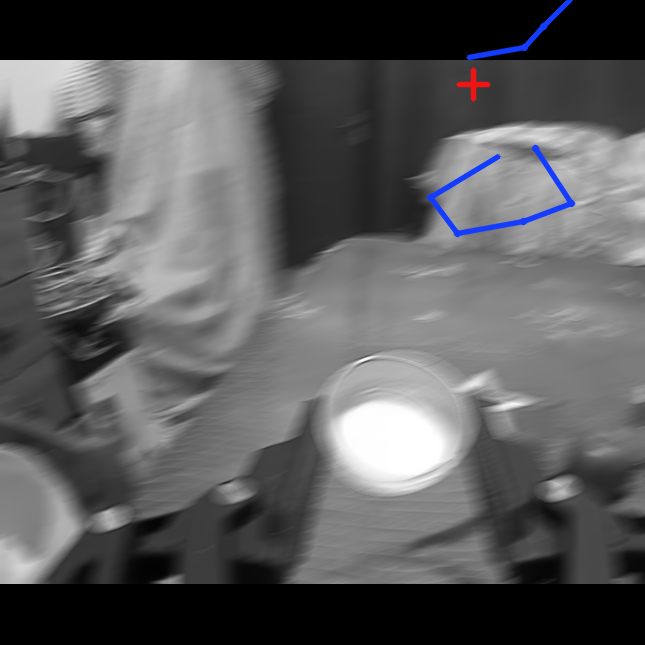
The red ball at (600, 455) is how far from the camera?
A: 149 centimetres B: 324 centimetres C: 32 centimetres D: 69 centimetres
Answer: C
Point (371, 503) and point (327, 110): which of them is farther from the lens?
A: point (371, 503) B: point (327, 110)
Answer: B
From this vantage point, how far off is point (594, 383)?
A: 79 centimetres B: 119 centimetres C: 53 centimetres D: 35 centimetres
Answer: C
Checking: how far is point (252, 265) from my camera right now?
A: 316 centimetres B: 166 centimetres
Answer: B
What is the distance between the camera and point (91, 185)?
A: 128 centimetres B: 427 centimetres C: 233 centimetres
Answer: A
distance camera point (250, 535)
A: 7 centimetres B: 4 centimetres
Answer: A
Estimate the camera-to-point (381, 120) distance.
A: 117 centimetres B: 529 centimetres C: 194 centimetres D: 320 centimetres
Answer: C
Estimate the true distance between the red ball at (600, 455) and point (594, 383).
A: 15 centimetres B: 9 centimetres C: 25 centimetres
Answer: C
